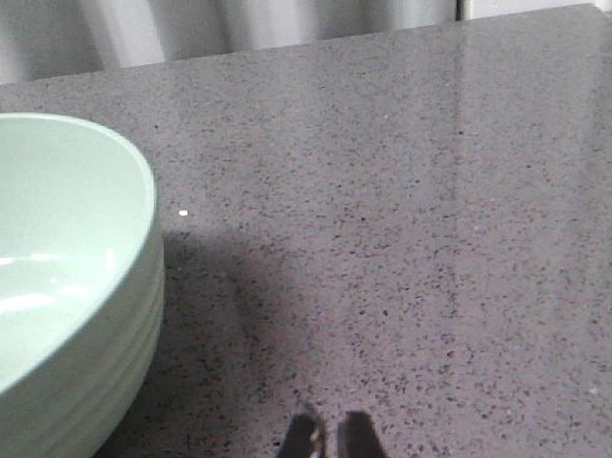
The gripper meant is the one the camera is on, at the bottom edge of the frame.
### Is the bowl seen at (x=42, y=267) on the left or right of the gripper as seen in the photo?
left

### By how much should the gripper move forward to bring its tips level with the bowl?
roughly 7.5 inches

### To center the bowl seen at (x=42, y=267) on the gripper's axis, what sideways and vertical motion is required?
left 5.4 inches; down 1.0 inches

